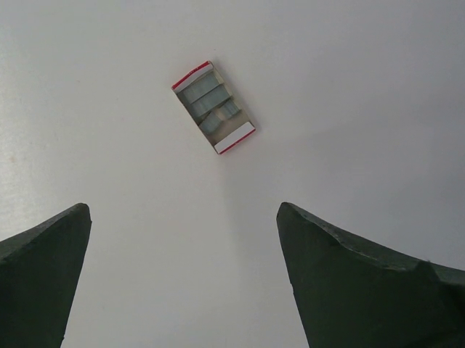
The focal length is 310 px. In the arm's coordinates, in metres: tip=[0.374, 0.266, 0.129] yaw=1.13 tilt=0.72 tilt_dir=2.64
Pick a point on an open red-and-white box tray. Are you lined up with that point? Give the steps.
Open red-and-white box tray: at (213, 106)
Where the gripper would land if lowered vertically: (176, 170)
Error right in the picture ≈ 0.030 m
Error up in the picture ≈ 0.053 m
Picture right, in the arm's axes = (cos(yaw), sin(yaw)) = (cos(1.13), sin(1.13)) = (0.427, 0.904)
Picture up, in the arm's axes = (-sin(yaw), cos(yaw)) = (-0.904, 0.427)
Move = error right × picture right + error up × picture up = 0.030 × (0.427, 0.904) + 0.053 × (-0.904, 0.427) = (-0.035, 0.050) m
New position = tip + move = (0.374, 0.266) + (-0.035, 0.050) = (0.339, 0.316) m
Length of the move = √((-0.035)² + 0.050²) = 0.061 m
Lined up (within 0.02 m)? 0.061 ≥ 0.02, so no
